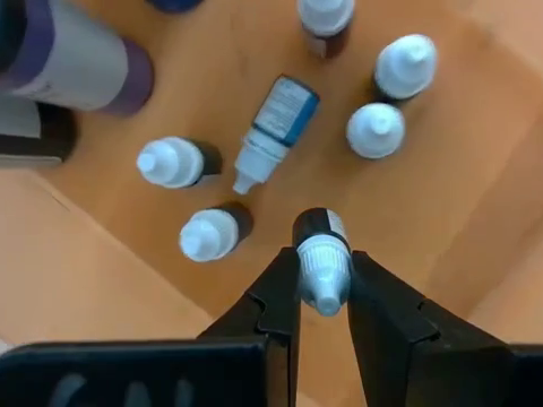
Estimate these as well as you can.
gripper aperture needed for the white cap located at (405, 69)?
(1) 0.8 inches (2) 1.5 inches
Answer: (1) 0.8 inches
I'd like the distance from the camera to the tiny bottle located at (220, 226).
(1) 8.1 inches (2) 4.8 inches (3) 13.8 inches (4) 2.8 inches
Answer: (2) 4.8 inches
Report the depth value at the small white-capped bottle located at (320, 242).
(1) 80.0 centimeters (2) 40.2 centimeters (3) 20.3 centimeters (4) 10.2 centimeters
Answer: (4) 10.2 centimeters
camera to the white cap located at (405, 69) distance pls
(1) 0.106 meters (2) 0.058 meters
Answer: (1) 0.106 meters
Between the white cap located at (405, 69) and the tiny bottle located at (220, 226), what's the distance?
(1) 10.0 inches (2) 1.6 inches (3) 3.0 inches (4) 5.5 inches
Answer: (3) 3.0 inches
